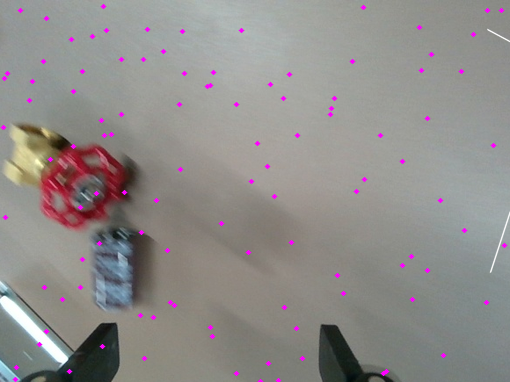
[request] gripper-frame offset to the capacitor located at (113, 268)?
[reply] left: 6.7 cm; up: 2.5 cm; forward: 4.7 cm
